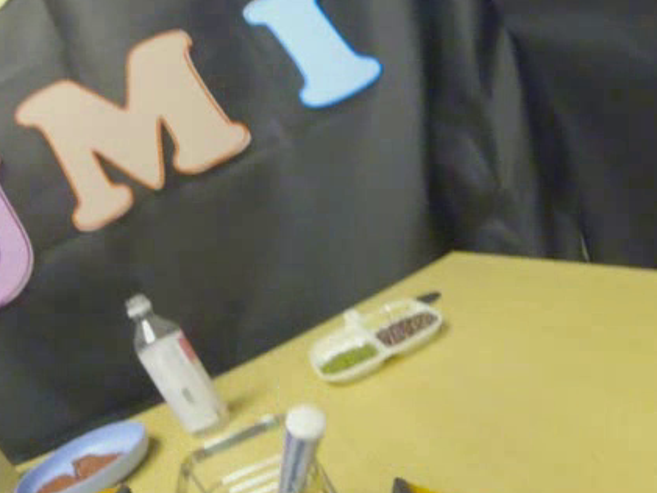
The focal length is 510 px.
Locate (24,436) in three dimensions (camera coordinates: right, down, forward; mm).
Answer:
(-594, 420, 811)

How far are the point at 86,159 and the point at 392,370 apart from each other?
671 mm

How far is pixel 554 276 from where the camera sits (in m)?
0.626

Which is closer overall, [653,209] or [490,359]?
[490,359]

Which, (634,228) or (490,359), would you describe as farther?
(634,228)

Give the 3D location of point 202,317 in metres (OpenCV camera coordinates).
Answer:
(-0.219, 0.141, 0.864)

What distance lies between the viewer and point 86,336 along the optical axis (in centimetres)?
83.5

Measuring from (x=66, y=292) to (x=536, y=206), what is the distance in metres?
0.862

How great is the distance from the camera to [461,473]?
1.002 feet

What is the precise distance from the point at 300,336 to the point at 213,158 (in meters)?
0.380

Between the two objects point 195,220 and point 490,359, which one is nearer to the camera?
point 490,359

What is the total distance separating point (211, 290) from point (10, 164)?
0.472 meters

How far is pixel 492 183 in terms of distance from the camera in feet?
2.901

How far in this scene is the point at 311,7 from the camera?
2.867 feet

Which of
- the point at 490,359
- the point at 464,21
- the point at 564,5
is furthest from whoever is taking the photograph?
the point at 464,21

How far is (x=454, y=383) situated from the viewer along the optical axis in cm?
44.6

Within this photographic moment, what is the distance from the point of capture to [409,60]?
86.3 cm

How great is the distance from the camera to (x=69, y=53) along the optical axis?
0.821 metres

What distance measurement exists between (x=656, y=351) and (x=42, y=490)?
68.7 centimetres

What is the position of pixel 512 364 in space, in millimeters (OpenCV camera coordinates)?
(172, 119, 437)

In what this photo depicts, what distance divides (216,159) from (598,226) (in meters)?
0.729

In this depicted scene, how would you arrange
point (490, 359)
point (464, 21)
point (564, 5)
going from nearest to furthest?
1. point (490, 359)
2. point (564, 5)
3. point (464, 21)

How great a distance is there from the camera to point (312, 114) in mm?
878
